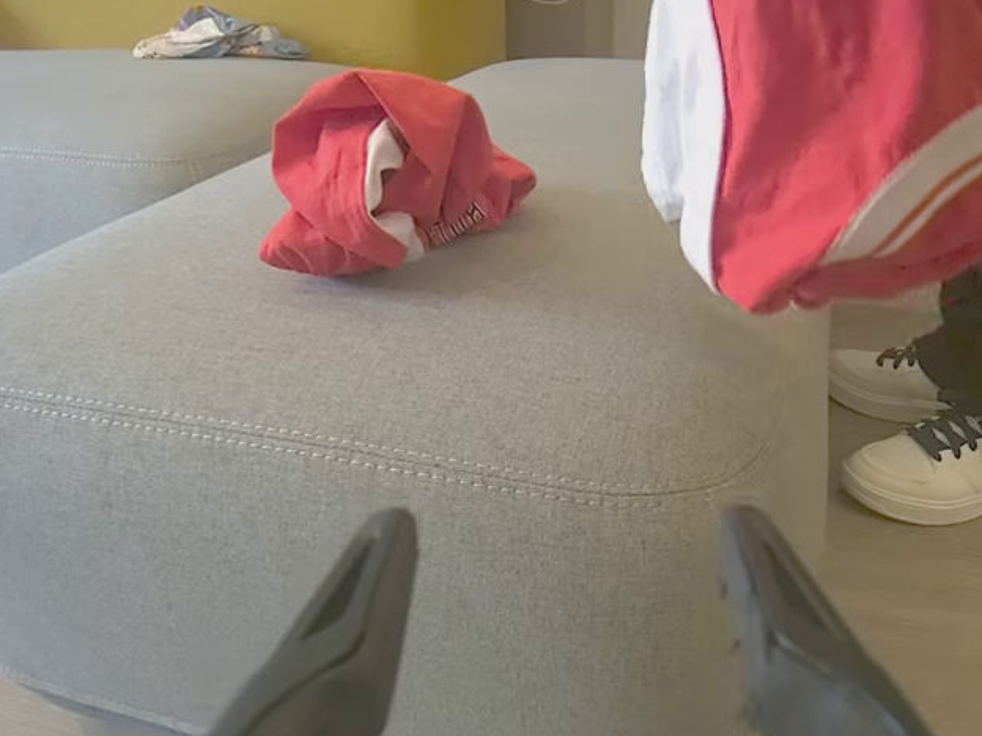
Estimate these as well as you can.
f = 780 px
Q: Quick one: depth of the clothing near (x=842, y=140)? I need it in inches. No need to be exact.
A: 11
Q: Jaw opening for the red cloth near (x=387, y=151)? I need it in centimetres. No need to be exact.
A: 10
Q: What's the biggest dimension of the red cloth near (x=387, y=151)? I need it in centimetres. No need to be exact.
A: 15
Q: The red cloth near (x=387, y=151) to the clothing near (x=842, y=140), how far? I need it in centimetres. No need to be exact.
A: 23
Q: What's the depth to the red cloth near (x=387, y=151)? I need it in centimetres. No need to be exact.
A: 40
